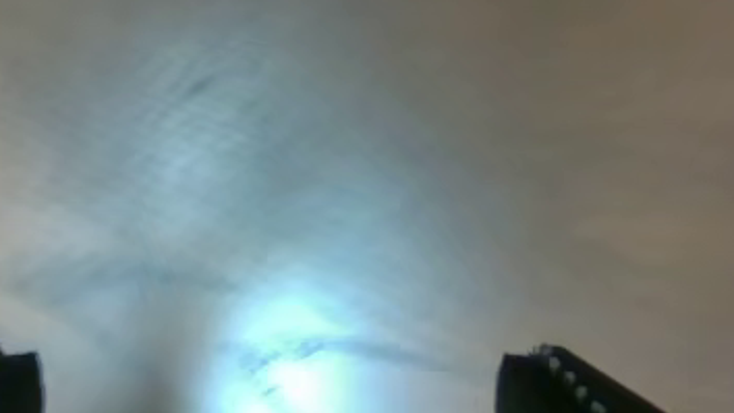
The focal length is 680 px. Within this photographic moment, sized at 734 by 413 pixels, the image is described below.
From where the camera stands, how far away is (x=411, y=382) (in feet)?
0.978

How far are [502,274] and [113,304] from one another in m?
0.162

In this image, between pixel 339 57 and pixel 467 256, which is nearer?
pixel 339 57

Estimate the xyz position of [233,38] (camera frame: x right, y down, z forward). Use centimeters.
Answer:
(-5.0, -6.3, 24.4)

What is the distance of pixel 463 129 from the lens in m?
0.259

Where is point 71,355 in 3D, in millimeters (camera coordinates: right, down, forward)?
(-131, 67, 290)

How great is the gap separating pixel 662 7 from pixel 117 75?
0.200 m

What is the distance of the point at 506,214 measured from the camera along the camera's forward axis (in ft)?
0.893

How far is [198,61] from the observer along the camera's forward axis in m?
0.246

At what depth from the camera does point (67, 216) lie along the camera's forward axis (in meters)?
0.267

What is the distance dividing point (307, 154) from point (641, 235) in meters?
0.132

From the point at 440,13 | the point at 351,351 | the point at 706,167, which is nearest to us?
the point at 440,13

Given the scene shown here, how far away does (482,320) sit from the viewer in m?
0.288

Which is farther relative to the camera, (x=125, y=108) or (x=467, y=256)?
(x=467, y=256)

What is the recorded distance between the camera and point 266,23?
24.2 cm

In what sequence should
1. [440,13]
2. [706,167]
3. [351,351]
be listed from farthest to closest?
1. [351,351]
2. [706,167]
3. [440,13]

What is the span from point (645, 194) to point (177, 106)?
0.181 m

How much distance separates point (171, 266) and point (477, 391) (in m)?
0.139

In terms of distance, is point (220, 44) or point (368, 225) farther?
point (368, 225)

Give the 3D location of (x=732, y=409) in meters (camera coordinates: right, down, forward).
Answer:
(0.148, 0.082, 0.306)

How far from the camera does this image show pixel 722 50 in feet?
0.829

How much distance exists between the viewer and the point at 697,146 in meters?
0.265
